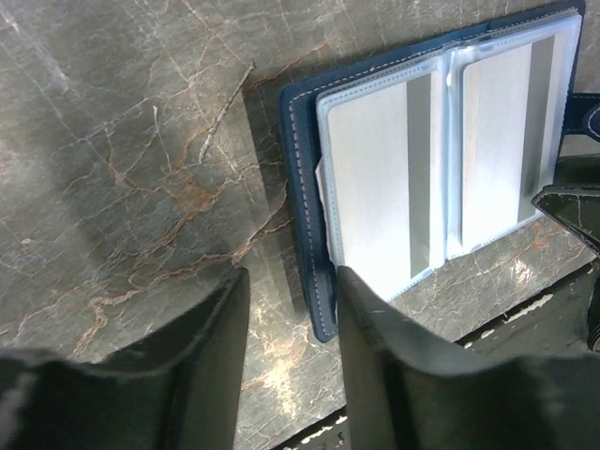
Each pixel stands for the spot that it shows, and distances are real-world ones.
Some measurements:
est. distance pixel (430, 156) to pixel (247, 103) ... 2.9 inches
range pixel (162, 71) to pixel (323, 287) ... 3.7 inches
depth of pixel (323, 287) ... 6.2 inches
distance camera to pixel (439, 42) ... 5.8 inches
